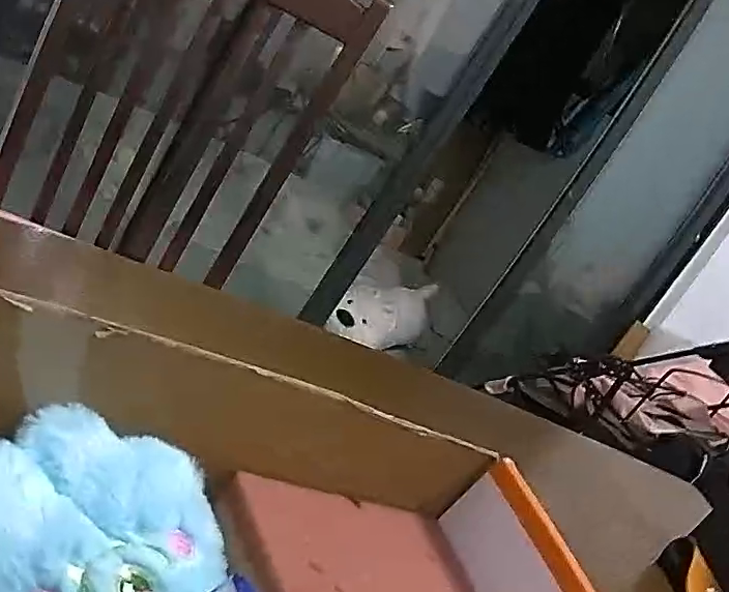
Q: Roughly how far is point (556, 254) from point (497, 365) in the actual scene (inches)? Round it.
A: Around 18 inches.
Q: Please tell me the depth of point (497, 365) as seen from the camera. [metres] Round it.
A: 2.65 metres, roughly.
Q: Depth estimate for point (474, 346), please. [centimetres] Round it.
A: The depth is 259 centimetres.
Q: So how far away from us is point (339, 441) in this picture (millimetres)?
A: About 265 millimetres.
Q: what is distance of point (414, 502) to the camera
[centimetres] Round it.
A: Roughly 29 centimetres.
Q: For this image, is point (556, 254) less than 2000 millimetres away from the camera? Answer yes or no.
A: no
